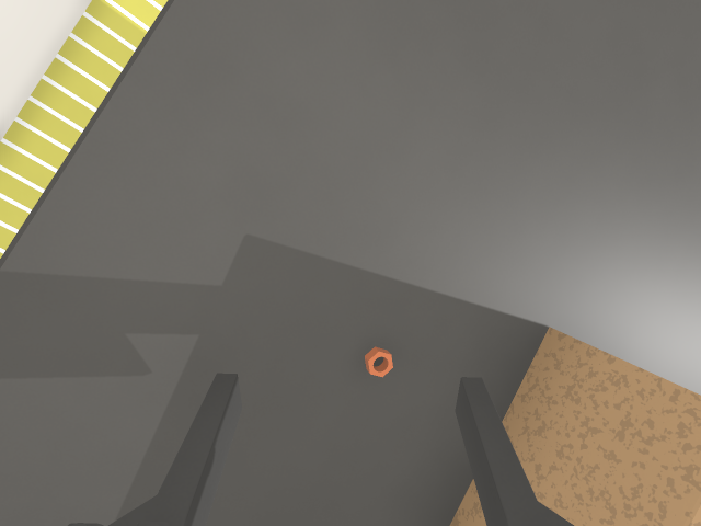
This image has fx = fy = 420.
Q1. Please tell me the depth of the box at (602, 441) as seen from the camera. In inches, please.
A1. 5.8 inches

Q2. Say the depth of the nut at (383, 366). In inches, please.
A2. 6.6 inches

Q3. What's the length of the vector from the spot at pixel (35, 38) to the box at (602, 441), in inches?
A3. 33.0 inches

Q4. Next: the spot at pixel (27, 146) or the spot at pixel (363, 115), which is closer to the camera?
A4. the spot at pixel (363, 115)

Q5. Depth reading at the spot at pixel (79, 333), in inches?
A5. 5.4 inches

Q6. camera to the spot at pixel (35, 38) distance pls
In inches, please.
A6. 24.8 inches

